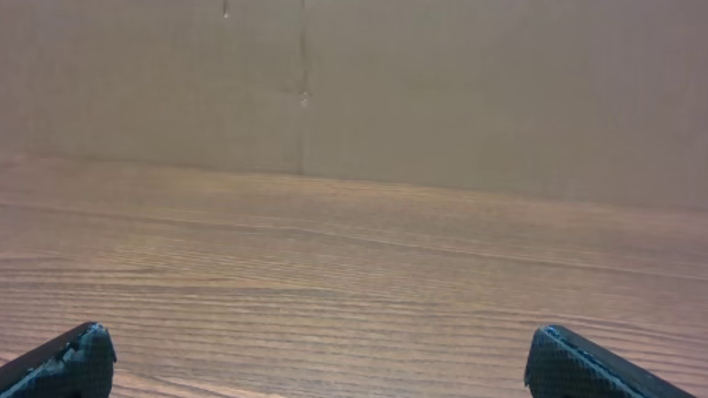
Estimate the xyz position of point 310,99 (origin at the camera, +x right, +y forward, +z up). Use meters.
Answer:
(-0.059, 0.594, 0.133)

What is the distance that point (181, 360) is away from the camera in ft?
1.075

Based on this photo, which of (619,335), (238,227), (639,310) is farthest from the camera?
(238,227)

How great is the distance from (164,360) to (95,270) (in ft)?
0.486

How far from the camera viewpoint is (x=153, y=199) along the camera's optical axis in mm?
553

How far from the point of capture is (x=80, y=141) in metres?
0.650

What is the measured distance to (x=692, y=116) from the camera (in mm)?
564

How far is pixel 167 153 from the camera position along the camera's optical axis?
646 mm

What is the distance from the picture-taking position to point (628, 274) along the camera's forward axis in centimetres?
46.9

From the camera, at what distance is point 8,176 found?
1.919 ft

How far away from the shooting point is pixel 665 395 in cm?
6.7

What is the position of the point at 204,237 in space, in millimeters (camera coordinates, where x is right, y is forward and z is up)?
(-164, 480, -42)

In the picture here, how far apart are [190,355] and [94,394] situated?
27.0cm

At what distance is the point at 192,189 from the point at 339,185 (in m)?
0.200

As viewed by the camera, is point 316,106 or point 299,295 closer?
point 299,295

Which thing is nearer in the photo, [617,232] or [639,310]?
[639,310]

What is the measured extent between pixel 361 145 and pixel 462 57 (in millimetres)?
170

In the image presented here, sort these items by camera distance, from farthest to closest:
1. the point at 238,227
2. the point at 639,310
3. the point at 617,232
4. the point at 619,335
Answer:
the point at 617,232, the point at 238,227, the point at 639,310, the point at 619,335

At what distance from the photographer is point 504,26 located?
53.6cm

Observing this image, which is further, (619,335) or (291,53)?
(291,53)

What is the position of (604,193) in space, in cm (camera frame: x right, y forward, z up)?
(33.0, 61.6, 0.8)

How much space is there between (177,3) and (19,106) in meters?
0.312

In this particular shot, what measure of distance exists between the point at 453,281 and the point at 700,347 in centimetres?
19.5
